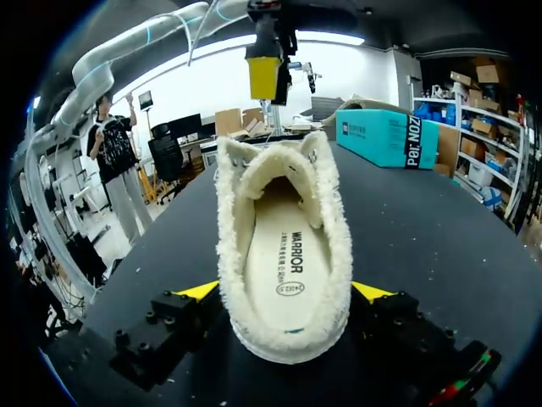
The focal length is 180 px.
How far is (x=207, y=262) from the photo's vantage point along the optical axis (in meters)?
0.161

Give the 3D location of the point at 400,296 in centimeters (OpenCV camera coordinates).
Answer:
(5.6, 3.8, 6.5)

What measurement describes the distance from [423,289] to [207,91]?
367.7 cm

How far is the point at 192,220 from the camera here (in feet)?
0.768

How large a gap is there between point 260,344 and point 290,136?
1.340 metres

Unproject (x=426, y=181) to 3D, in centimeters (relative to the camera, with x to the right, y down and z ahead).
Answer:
(33.0, -7.9, 30.3)

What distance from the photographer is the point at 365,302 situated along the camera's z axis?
73mm

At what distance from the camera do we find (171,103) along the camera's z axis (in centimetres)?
240.9

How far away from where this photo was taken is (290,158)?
0.363 ft

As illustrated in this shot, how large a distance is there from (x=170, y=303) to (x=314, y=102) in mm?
3261

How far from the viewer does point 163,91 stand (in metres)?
2.236

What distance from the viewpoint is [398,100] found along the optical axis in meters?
2.668

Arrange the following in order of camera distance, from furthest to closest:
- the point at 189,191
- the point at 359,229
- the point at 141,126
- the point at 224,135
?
the point at 141,126 → the point at 224,135 → the point at 189,191 → the point at 359,229

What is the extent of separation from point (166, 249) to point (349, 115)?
1.950 feet

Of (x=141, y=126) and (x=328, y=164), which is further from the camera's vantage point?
(x=141, y=126)

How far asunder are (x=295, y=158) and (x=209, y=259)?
12.8 centimetres

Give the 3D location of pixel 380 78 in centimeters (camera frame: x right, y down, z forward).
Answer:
(208.1, -292.3, 247.5)

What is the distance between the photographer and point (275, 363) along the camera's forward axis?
80 mm

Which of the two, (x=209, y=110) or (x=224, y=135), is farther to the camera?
(x=209, y=110)

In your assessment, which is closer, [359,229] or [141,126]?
[359,229]

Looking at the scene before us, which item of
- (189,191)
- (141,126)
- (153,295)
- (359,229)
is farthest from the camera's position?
(141,126)

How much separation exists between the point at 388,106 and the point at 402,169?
1.552 metres

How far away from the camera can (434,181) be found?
1.014ft
